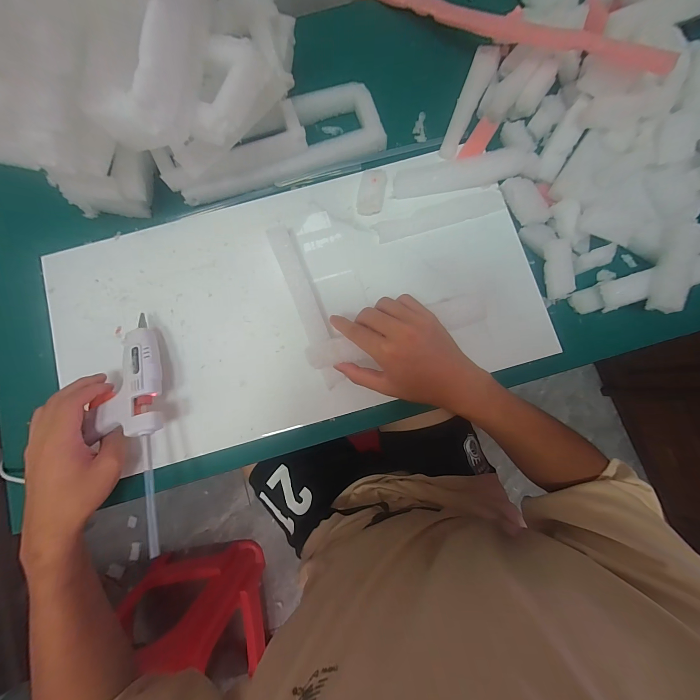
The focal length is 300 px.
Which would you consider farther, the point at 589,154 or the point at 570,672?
the point at 589,154

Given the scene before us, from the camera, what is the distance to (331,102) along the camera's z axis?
16.25 inches

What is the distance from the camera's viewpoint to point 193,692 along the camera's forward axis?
291 millimetres

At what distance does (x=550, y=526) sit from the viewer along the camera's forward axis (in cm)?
30.4

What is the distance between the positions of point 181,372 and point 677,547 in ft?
1.65

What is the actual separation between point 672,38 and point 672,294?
299mm

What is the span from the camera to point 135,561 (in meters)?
1.07

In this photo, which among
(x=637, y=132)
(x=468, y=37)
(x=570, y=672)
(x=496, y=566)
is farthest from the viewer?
(x=468, y=37)

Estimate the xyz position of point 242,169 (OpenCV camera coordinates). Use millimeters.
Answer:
(-138, -232, 391)

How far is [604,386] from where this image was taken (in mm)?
1093

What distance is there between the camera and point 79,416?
30.0 centimetres

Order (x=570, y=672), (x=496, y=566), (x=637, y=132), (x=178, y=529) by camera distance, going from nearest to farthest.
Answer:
1. (x=570, y=672)
2. (x=496, y=566)
3. (x=637, y=132)
4. (x=178, y=529)

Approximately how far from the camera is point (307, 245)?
0.39 metres

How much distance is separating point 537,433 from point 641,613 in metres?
0.14

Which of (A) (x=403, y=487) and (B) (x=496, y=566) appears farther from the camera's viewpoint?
(A) (x=403, y=487)

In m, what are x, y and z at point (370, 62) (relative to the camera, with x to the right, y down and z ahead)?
(0.029, -0.413, 0.437)

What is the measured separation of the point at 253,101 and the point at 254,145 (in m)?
0.09

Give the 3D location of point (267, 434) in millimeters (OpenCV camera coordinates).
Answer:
(-99, 101, 364)

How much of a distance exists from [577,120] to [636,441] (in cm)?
113.1

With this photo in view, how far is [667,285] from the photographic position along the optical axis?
0.34m

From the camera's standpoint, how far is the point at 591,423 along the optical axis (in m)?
1.08

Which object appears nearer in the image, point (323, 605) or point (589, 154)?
point (323, 605)

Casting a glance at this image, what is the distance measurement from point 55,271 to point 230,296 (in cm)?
23.1
